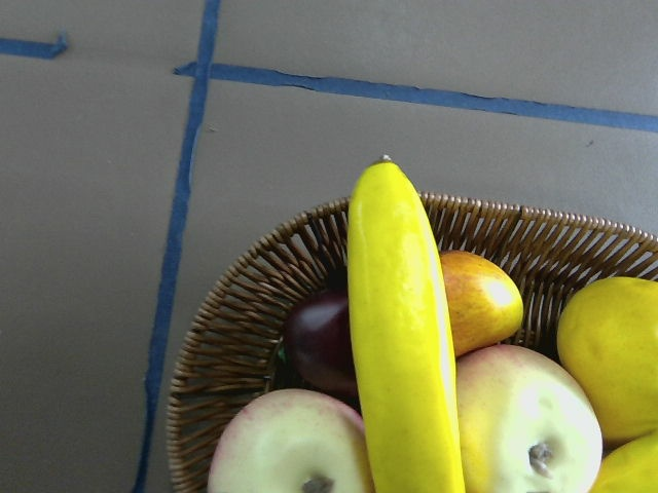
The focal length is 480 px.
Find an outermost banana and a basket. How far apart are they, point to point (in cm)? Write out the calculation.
Outermost banana: pixel (403, 349), depth ≈ 18.1 cm
Basket: pixel (553, 252), depth ≈ 25.8 cm
Offset in the image plane ≈ 10.0 cm
Depth offset = 25.8 − 18.1 = 7.7 cm
Distance = √(offset in the image plane² + depth offset²) = √(10.0² + 7.7²) = 12.6 cm
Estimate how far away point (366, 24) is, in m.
0.296
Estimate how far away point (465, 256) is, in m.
0.240
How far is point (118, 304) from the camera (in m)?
0.283
